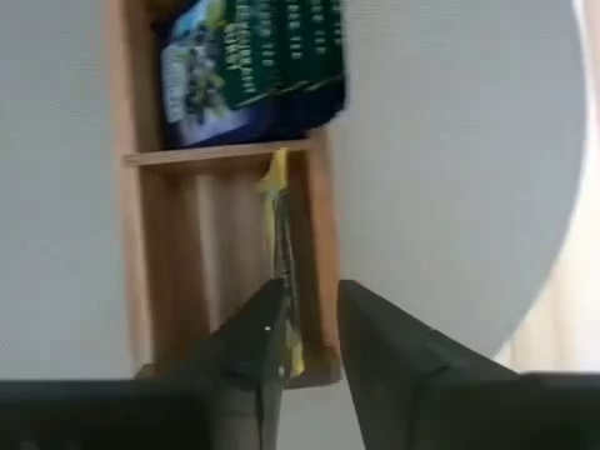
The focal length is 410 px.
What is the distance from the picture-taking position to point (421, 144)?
0.673 ft

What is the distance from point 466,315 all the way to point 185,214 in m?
0.145

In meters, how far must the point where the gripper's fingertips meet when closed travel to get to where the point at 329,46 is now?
0.077

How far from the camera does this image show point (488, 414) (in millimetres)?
48

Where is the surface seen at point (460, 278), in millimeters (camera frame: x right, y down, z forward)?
(79, 26, 204)

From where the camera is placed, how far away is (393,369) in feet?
0.240

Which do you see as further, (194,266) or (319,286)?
(194,266)

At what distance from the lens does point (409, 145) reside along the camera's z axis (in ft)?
0.671

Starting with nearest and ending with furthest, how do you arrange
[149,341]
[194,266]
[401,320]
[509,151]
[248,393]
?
[248,393] < [401,320] < [149,341] < [194,266] < [509,151]

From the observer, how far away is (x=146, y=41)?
0.167 meters

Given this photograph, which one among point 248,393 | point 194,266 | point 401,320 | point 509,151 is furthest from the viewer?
point 509,151

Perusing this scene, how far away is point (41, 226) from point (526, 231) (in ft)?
0.785

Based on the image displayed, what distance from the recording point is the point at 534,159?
0.686 feet

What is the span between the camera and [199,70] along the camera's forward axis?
15.7 centimetres

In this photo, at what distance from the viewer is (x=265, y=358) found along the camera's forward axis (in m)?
0.066

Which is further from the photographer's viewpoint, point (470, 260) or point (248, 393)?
point (470, 260)

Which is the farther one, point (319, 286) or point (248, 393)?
point (319, 286)

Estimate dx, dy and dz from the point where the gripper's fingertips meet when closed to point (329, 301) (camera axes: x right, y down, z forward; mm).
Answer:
(6, 9, 40)

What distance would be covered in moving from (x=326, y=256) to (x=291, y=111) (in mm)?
53

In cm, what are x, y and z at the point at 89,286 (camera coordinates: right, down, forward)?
(-10.2, 3.0, 19.1)

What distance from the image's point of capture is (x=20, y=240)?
18.9cm

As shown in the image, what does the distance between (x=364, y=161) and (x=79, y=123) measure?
141mm

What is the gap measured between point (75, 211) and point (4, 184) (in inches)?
1.48

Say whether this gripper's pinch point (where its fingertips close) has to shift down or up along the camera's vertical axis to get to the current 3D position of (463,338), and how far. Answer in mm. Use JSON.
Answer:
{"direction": "down", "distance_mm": 36}

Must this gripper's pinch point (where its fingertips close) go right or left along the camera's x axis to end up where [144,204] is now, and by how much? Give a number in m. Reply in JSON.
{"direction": "left", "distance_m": 0.063}

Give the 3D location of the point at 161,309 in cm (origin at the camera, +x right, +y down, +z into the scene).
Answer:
(-5.5, 3.3, 15.6)

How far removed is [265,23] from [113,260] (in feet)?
0.423
